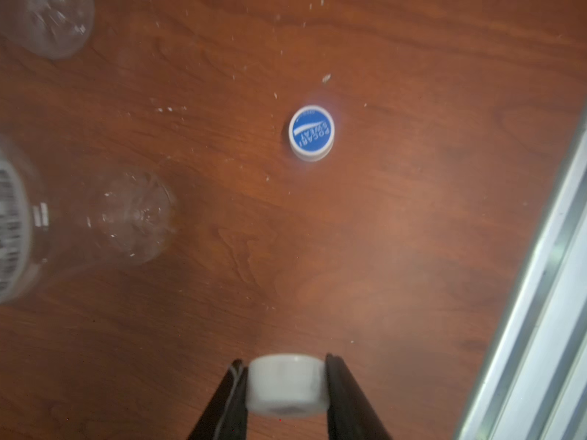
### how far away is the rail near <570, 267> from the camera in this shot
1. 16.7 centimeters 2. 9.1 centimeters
1.

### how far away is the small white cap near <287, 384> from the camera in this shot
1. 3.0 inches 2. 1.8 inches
1.

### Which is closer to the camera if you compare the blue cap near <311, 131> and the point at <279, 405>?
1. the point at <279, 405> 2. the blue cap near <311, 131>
1.

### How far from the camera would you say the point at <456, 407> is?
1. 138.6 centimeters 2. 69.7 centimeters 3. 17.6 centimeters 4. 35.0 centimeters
3.

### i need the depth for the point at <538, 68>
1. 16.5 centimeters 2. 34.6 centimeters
1.

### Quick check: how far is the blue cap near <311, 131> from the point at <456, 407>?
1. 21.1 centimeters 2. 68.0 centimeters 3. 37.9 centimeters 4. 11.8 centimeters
1.

